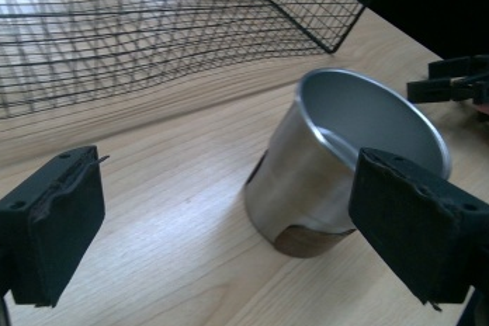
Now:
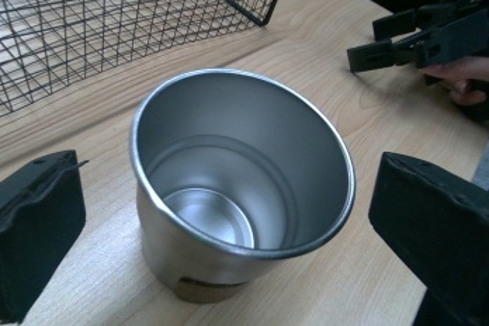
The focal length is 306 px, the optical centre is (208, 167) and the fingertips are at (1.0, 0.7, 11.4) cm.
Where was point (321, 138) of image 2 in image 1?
[414, 130]
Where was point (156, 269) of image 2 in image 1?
[261, 221]
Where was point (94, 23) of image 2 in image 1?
[198, 31]
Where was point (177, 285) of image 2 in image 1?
[279, 235]
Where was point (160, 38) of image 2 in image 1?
[250, 51]
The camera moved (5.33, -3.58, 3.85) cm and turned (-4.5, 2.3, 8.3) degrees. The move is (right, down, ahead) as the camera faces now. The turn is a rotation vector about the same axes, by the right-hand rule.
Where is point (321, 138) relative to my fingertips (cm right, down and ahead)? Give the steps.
Match in image 1: (414, 130)
Lens distortion: small
With the camera's turn undone = (414, 130) rotated by (4.5, -2.3, -8.3) degrees = (391, 78)
Parallax in x = 391 - 321 = 70 px
Pixels from centre = 391 - 208 = 183 px
Depth = (focal length × move right - pixels from centre × move ahead) / parallax = (306 × 5.33 - 183 × 3.85) / 70 = (1630.98 - 704.55) / 70 = 926.43 / 70 = 13.2 cm
Right of the camera = (x - centre x) × depth / focal length = (321 - 208) × 13.2 / 306 = 4.9 cm
Down from the camera = (y - centre y) × depth / focal length = (138 - 167) × 13.2 / 306 = -1.3 cm
Offset = (right, down, depth) - fingertips = (4.9, -1.3, 13.2) - (1.0, 0.7, 11.4) = (3.9, -2.0, 1.8) cm
Between the fingers? no
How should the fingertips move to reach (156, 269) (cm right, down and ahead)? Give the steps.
Match in image 1: (261, 221)
Lens distortion: small
With the camera's turn undone = (261, 221) rotated by (4.5, -2.3, -8.3) degrees = (253, 189)
Parallax in x = 253 - 156 = 97 px
Pixels from centre = 253 - 208 = 45 px
Depth = (focal length × move right - pixels from centre × move ahead) / parallax = (306 × 5.33 - 45 × 3.85) / 97 = (1630.98 - 173.25) / 97 = 1457.73 / 97 = 15.0 cm
Right of the camera = (x - centre x) × depth / focal length = (156 - 208) × 15.0 / 306 = -2.5 cm
Down from the camera = (y - centre y) × depth / focal length = (269 - 167) × 15.0 / 306 = 5.0 cm
Offset = (right, down, depth) - fingertips = (-2.5, 5.0, 15.0) - (1.0, 0.7, 11.4) = (-3.5, 4.3, 3.6) cm
Between the fingers? no
